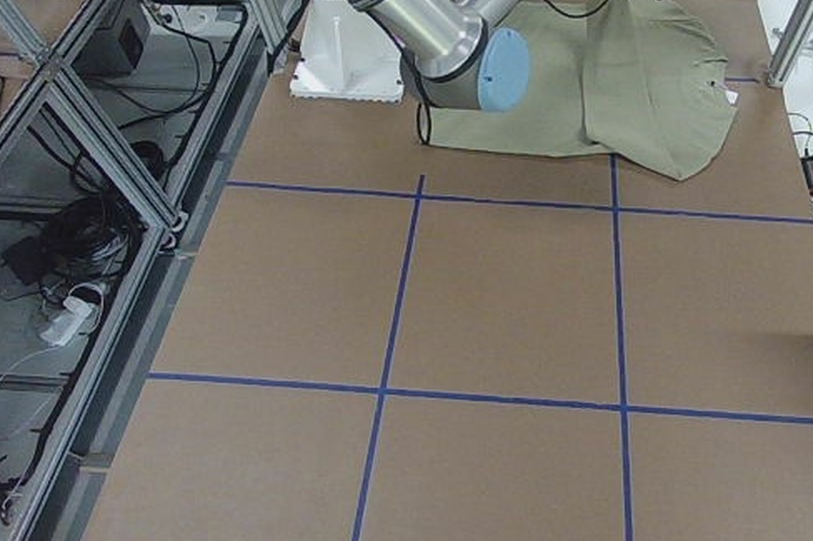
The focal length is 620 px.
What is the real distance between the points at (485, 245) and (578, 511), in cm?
49.2
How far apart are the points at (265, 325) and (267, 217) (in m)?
0.24
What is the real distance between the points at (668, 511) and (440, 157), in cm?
79.0
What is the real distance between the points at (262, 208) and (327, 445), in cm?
50.1
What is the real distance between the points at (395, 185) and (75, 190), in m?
1.55
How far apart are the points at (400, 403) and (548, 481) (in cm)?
26.6
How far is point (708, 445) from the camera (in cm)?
97.3
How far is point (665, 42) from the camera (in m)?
1.52
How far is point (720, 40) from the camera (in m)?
1.53
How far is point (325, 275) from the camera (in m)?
1.15
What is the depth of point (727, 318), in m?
1.10
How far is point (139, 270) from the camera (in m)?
1.99
